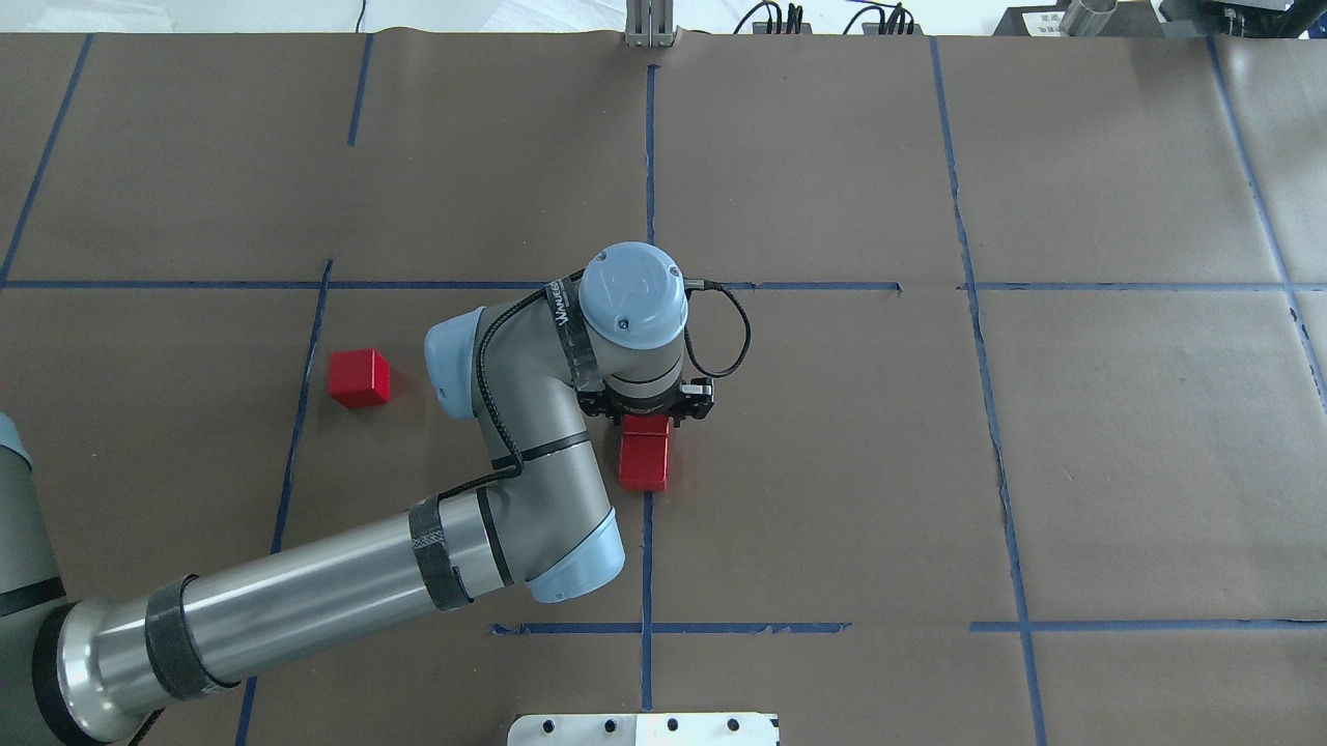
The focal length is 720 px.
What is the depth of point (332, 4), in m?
1.201
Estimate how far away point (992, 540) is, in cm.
79.1
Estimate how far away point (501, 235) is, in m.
0.925
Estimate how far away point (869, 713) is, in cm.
73.1
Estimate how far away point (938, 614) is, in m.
0.764
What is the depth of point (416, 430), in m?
0.829
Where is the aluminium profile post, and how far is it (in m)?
(649, 23), 0.993 m
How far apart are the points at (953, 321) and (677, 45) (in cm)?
54.1
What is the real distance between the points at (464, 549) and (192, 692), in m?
0.191
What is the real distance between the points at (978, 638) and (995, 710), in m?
0.068
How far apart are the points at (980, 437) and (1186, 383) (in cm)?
26.3
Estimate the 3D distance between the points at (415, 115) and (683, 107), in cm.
36.4
